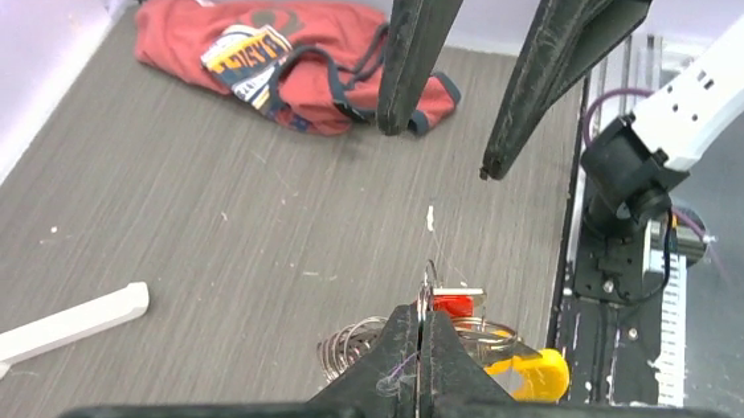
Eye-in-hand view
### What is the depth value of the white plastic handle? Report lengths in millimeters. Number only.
544

